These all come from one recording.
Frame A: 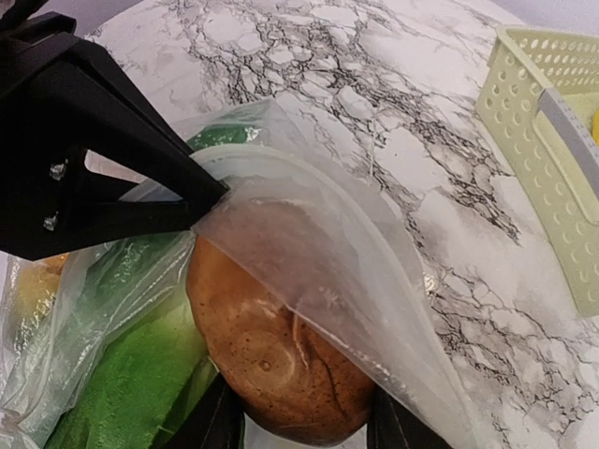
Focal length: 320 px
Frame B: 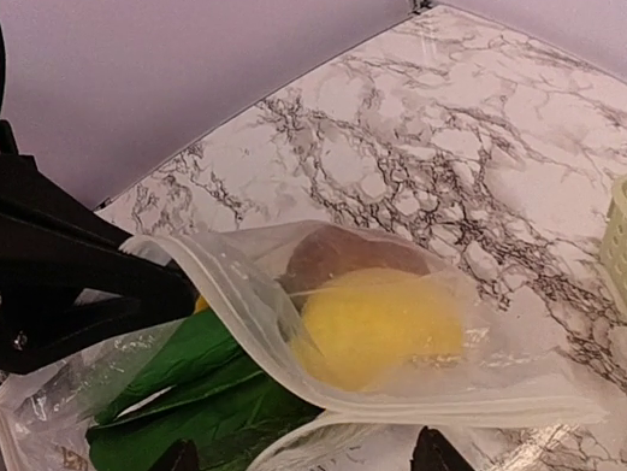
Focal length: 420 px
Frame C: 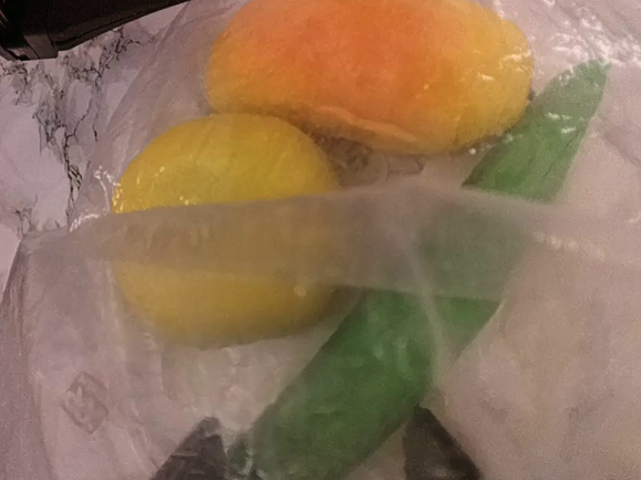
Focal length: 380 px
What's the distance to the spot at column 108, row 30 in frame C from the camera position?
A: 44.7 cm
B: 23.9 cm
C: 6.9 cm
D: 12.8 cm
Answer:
D
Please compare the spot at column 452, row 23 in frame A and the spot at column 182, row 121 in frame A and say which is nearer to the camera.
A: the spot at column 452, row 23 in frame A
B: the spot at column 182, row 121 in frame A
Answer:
B
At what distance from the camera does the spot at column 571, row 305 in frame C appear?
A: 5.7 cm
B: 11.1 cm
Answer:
B
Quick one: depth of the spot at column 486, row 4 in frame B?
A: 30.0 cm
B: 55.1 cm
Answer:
B
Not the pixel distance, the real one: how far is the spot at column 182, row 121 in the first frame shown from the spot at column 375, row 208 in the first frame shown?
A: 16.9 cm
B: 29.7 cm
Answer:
A
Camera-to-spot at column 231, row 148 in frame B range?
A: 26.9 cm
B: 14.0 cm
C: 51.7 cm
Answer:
C
